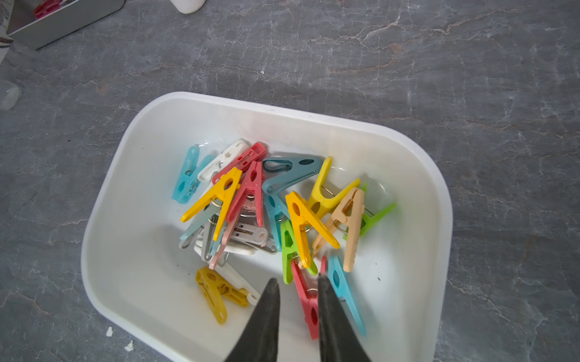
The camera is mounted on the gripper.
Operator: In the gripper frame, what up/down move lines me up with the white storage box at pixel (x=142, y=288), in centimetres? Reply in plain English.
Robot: Shift 6.5 centimetres down.
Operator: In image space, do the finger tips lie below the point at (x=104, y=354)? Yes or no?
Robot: No.
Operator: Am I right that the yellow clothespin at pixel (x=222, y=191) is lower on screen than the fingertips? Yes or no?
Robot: No.
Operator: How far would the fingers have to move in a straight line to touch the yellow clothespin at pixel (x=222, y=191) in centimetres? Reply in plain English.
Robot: About 10.8 centimetres.
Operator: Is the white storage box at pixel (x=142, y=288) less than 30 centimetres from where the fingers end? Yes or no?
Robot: Yes.
